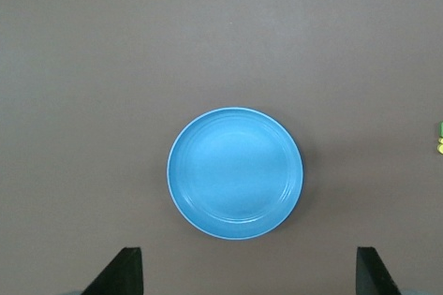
Determine the axial distance between the fingertips and the blue plate seen at [234, 174]. Tell me briefly.
About 379 millimetres along the axis.

Give the horizontal offset in the image from the fingertips to the blue plate seen at [234, 174]. Tell me briefly.
Maybe 49 millimetres to the left.

